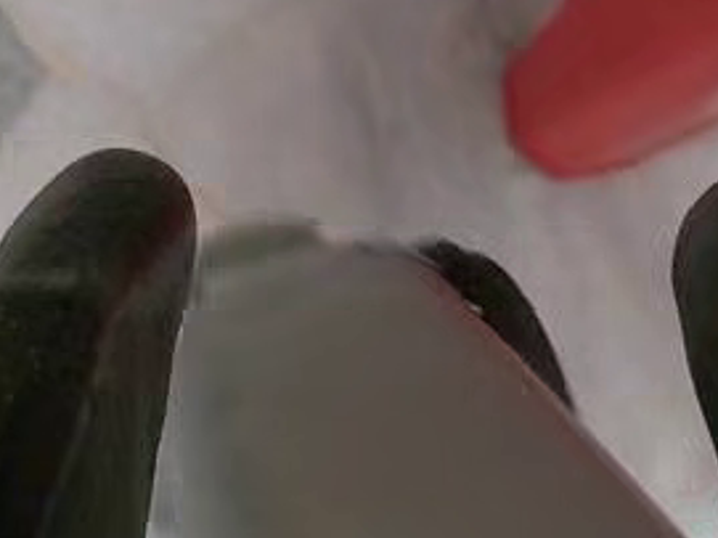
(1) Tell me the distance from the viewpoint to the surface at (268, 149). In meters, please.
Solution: 0.544 m
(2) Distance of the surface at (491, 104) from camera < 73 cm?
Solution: yep
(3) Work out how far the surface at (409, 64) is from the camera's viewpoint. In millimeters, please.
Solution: 549 mm
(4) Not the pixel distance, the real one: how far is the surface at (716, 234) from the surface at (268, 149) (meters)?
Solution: 0.456 m
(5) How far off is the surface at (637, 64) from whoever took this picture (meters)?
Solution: 0.404 m
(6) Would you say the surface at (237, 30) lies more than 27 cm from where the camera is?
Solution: yep
